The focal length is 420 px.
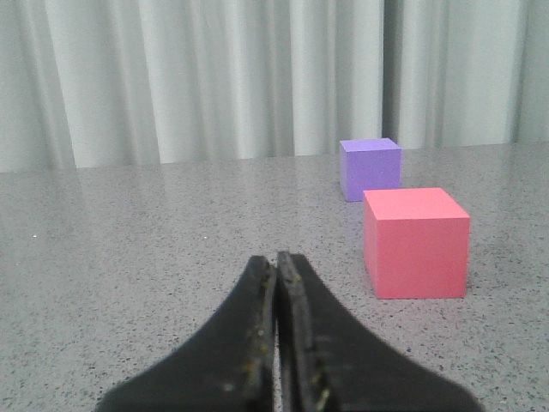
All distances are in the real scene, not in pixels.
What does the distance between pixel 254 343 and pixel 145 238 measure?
1.228 feet

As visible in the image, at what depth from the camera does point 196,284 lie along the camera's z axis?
331mm

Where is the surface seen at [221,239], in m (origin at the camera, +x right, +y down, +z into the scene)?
(-0.052, 0.051, 0.410)

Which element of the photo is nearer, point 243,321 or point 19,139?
point 243,321

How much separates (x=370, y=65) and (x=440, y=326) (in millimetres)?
501

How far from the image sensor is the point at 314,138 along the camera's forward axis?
2.356ft

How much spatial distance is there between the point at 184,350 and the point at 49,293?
12.39 inches

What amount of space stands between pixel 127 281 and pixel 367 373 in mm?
314

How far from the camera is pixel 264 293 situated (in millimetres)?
95

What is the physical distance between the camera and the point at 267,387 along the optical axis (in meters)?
0.069

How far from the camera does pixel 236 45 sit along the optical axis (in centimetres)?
66.3

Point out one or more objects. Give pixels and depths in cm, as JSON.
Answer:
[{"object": "pinkish-red cube", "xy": [415, 243], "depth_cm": 28.1}, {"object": "purple cube", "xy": [370, 168], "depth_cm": 47.4}]

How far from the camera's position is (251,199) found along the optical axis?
0.516m

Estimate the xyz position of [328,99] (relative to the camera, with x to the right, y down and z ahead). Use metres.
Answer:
(0.089, -0.147, 0.712)

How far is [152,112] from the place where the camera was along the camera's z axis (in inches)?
28.13

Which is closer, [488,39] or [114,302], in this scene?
[114,302]

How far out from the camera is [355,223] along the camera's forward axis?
42.5 centimetres

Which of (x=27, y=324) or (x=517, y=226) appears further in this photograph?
(x=517, y=226)
